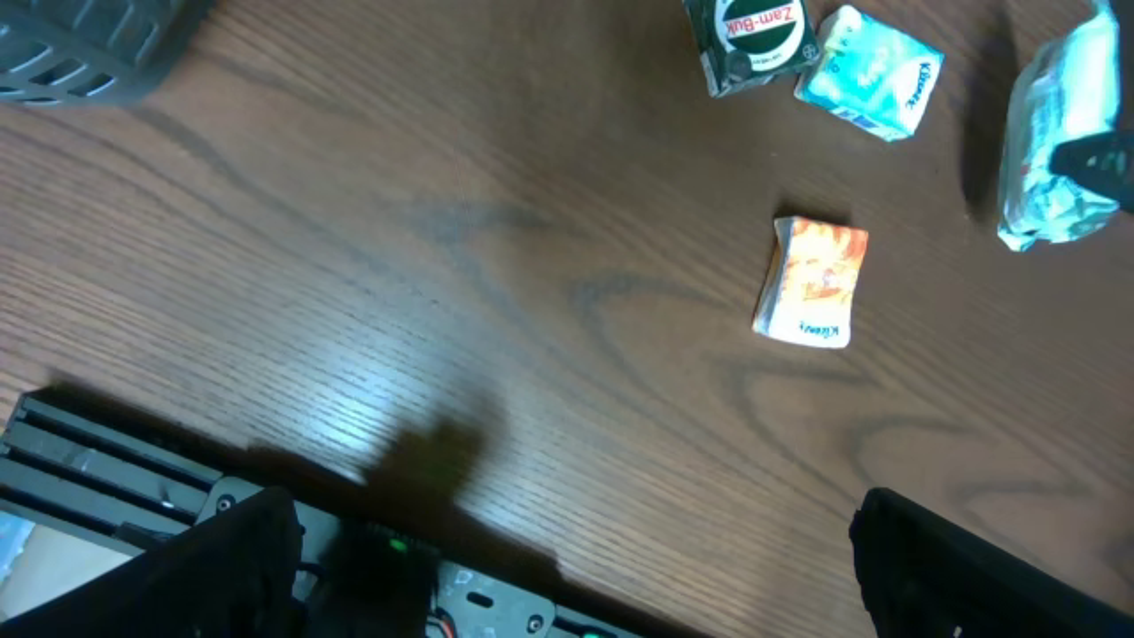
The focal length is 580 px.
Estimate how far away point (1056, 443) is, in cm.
41.4
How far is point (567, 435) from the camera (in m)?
0.353
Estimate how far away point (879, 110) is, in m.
0.342
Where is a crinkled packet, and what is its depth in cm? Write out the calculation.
Pixel: (821, 250)
Endpoints: (799, 344), (823, 224)
Apparent size = sqrt((823 - 799)**2 + (344 - 224)**2) = 122 px
True size ~ 7.2 cm
Distance from the camera = focal length * true size / apparent size = 580 * 7.2 / 122 = 34.2 cm
